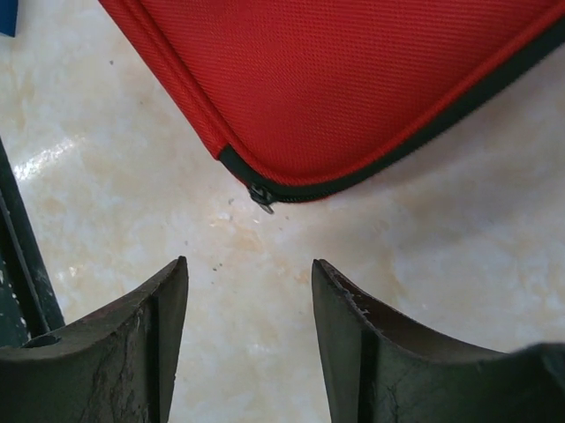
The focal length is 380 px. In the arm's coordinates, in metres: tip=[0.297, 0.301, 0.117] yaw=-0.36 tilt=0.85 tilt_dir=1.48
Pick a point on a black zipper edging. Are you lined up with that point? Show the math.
Black zipper edging: at (268, 193)
Where the gripper would land if lowered straight down: (298, 237)
Offset right in the image ≈ 0.004 m
Offset up in the image ≈ 0.028 m
Image right, in the arm's axes = (cos(yaw), sin(yaw)) = (cos(-0.36), sin(-0.36)) = (0.936, -0.352)
Image up, in the arm's axes = (-sin(yaw), cos(yaw)) = (0.352, 0.936)
Move = offset right × image right + offset up × image up = 0.004 × (0.936, -0.352) + 0.028 × (0.352, 0.936) = (0.014, 0.025) m
Goal = tip + move = (0.297, 0.301) + (0.014, 0.025) = (0.311, 0.326) m
Length of the move = √(0.014² + 0.025²) = 0.029 m
Lined up (within 0.02 m)? 0.029 ≥ 0.02, so no
